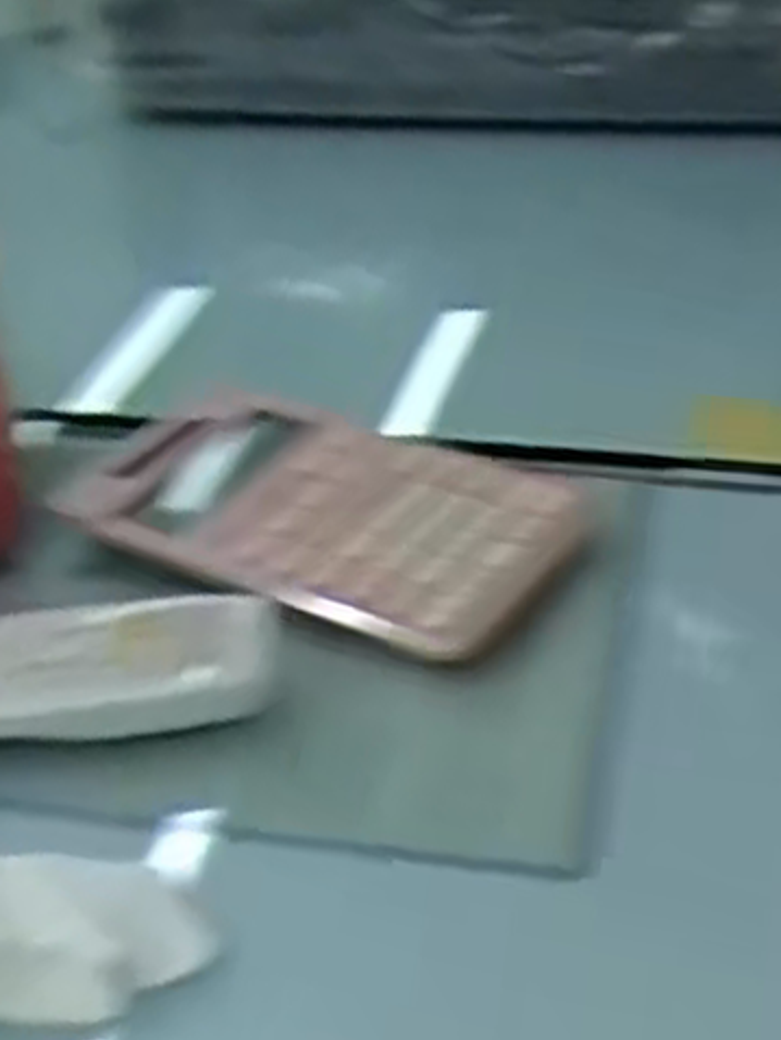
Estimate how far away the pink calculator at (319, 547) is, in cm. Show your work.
Endpoints: (83, 469), (541, 592)
True span: about 17.5 cm
Span in the image = sqrt((541 - 83)^2 + (592 - 469)^2) = 474 px
Focal length: about 1680 px
Depth = focal length * true span / span in the image = 1680 * 17.5 / 474 = 62.0 cm
